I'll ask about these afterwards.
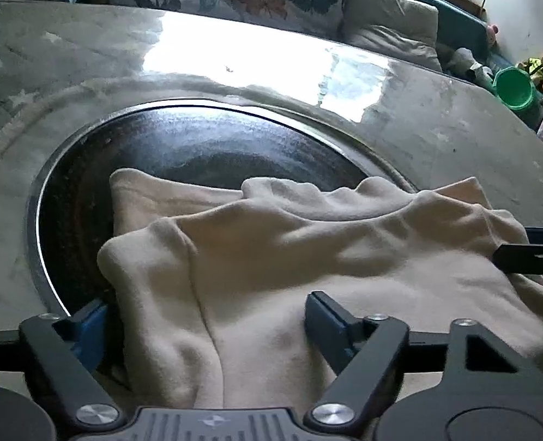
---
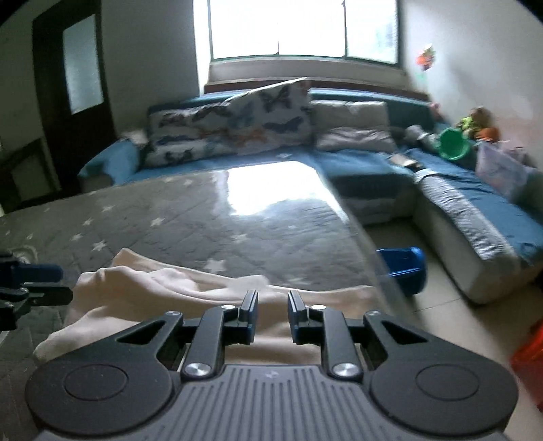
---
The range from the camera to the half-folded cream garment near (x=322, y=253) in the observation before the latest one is twenty centimetres.
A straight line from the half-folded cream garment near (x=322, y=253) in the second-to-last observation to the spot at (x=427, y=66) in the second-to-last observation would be one hundred ninety-six centimetres long.
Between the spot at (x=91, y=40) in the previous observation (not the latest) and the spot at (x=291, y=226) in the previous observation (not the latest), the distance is twenty-eight centimetres.
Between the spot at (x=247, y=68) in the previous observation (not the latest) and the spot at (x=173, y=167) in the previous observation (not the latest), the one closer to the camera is the spot at (x=173, y=167) in the previous observation (not the latest).
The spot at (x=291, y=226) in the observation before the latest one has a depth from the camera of twenty centimetres.
